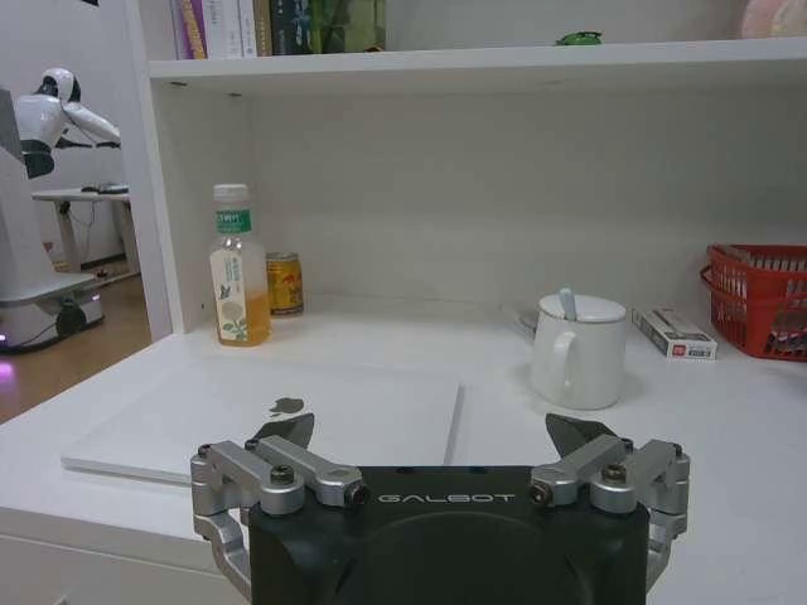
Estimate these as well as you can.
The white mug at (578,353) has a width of 86 mm.
